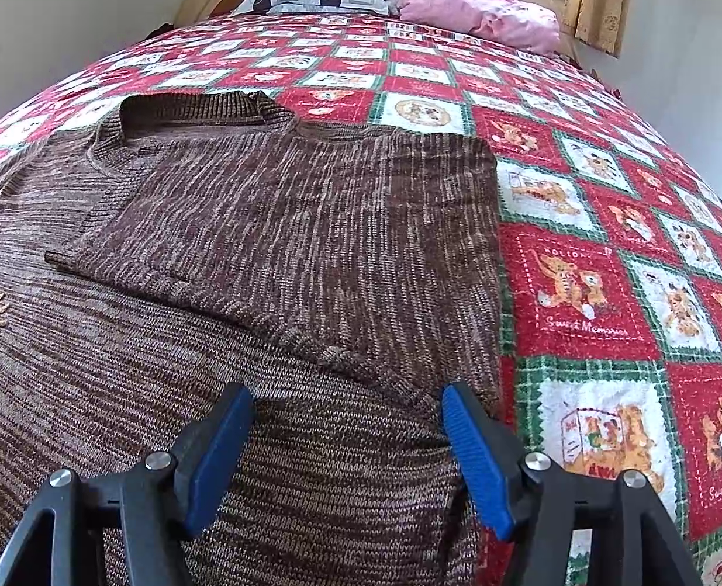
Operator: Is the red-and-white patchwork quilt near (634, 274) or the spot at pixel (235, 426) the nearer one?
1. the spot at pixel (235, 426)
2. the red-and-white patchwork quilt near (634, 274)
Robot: 1. the spot at pixel (235, 426)
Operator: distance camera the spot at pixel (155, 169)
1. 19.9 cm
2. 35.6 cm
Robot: 1. 19.9 cm
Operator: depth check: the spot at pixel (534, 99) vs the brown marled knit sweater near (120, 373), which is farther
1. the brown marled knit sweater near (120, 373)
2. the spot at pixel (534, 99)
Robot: 2. the spot at pixel (534, 99)
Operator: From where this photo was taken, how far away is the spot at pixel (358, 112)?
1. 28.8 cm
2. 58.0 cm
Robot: 1. 28.8 cm
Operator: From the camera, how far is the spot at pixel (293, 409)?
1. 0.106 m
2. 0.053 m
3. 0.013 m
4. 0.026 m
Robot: 1. 0.106 m
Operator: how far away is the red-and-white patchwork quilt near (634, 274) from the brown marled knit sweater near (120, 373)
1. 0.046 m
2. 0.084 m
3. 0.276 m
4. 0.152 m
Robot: 3. 0.276 m
